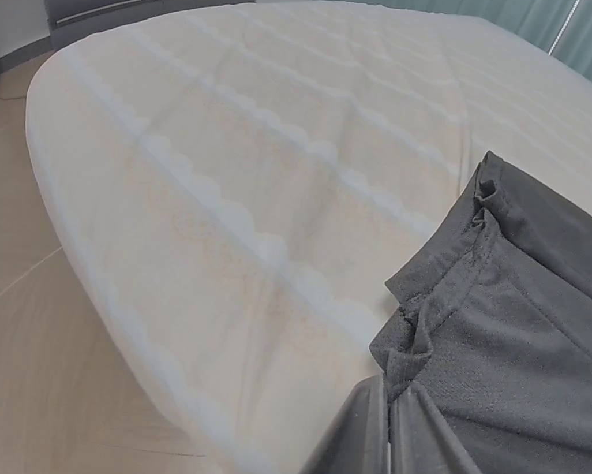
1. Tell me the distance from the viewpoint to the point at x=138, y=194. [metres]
0.173m
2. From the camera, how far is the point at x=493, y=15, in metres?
1.056m
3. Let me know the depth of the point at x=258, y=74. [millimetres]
273mm
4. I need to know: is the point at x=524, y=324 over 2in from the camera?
yes
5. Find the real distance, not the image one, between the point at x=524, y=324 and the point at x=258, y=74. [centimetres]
29.7cm
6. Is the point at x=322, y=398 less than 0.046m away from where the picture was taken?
no
